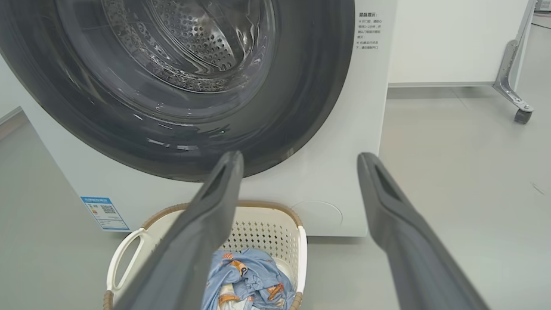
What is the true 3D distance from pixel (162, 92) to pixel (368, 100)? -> 11.1 in
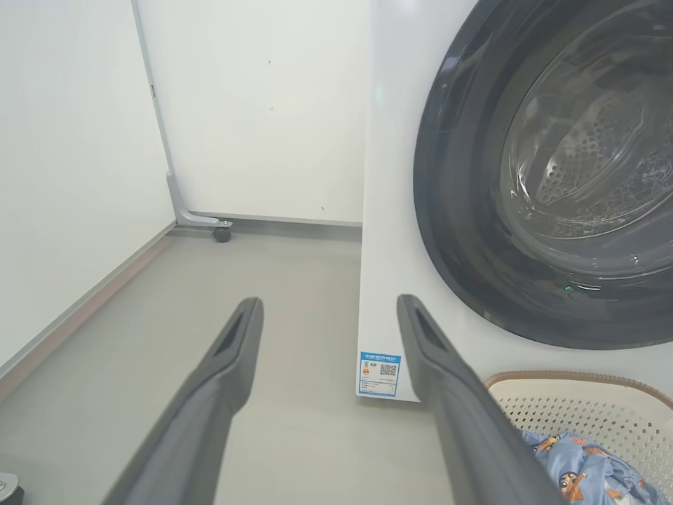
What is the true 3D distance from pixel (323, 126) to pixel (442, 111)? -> 21.9 in
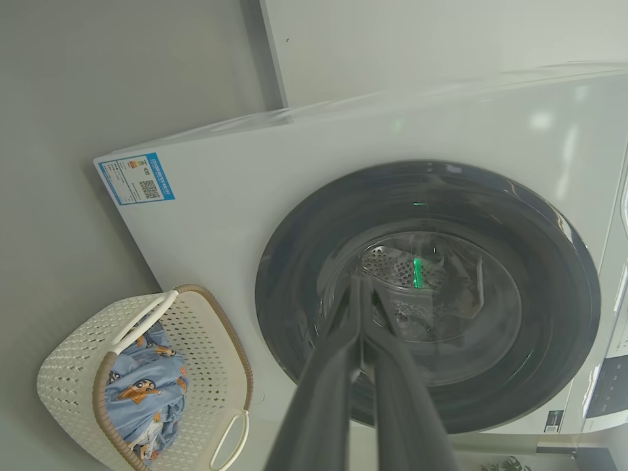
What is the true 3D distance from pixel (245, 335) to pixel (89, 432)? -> 8.4 in
